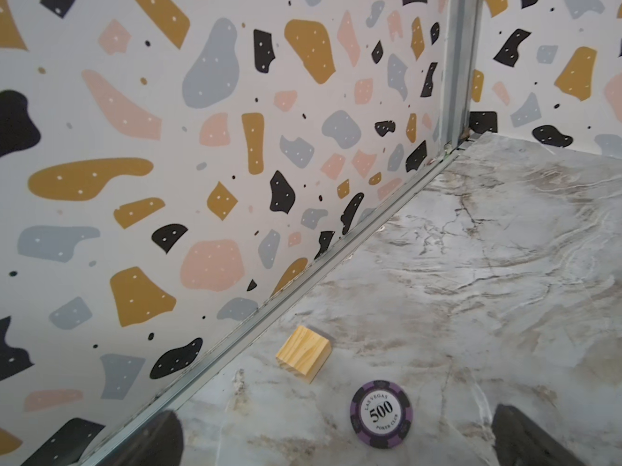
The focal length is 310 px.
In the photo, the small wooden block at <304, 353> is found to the left of the gripper.
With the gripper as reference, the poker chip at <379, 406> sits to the right.
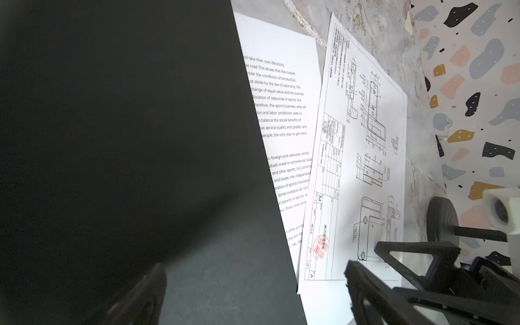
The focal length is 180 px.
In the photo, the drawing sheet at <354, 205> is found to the right of the gripper.
